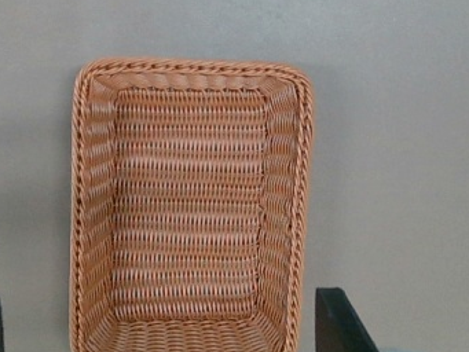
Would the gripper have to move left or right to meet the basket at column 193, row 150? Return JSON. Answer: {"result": "right"}
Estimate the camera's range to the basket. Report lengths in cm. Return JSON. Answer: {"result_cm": 60.1}
